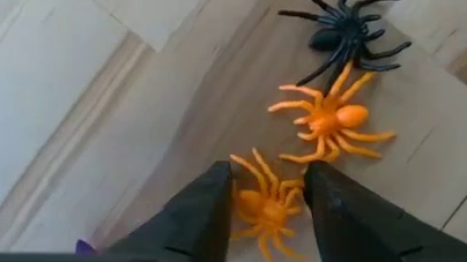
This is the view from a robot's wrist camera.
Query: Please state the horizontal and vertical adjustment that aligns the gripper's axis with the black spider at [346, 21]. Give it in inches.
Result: 0.7 inches to the right; 1.8 inches up
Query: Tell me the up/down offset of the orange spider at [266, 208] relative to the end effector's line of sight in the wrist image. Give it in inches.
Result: 0.1 inches down
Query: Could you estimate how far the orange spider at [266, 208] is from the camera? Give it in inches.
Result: Approx. 4.0 inches
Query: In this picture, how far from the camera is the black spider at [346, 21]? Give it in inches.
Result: Approx. 3.8 inches
